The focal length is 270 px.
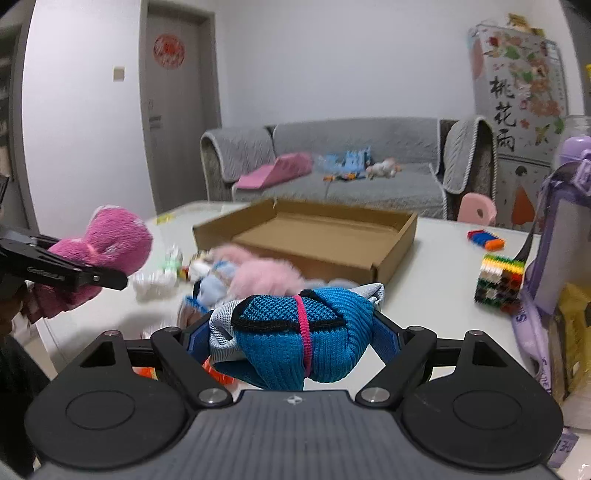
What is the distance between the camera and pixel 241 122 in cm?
211.1

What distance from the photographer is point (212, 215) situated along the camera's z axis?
0.725m

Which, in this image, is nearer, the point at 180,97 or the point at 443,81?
the point at 443,81

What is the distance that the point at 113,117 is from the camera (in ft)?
4.193

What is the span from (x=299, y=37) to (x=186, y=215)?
1753mm

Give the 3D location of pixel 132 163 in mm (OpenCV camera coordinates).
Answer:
(-1041, -573, 1496)

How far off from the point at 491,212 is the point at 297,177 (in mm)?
1098

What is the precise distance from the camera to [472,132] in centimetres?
85.2

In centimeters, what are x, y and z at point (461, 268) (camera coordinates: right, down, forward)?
(24.7, 2.5, 35.3)

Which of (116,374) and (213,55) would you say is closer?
(116,374)

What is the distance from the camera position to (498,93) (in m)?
0.869

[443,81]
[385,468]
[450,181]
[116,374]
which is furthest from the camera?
[443,81]

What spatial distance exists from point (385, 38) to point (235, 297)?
1968mm

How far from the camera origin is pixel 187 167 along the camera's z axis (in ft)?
6.655

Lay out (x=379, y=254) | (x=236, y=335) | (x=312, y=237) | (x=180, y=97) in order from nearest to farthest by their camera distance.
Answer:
(x=236, y=335)
(x=379, y=254)
(x=312, y=237)
(x=180, y=97)

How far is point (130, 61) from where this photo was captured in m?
1.233

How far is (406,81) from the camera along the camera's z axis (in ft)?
4.721

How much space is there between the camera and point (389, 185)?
1233mm

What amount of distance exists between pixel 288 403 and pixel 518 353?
0.269 metres

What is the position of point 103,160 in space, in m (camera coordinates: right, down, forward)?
(-1.142, -0.553, 1.300)

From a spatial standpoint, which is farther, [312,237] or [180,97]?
[180,97]

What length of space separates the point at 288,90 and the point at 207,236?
5.911 ft

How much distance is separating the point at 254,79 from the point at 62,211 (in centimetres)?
169.9
